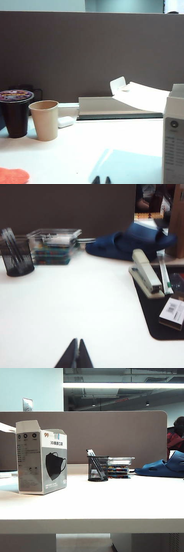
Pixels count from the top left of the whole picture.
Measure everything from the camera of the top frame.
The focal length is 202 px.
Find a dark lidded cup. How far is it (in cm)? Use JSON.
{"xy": [14, 112], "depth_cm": 52.1}
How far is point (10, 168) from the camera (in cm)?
43.1
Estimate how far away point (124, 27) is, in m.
0.709
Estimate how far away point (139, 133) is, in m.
0.587
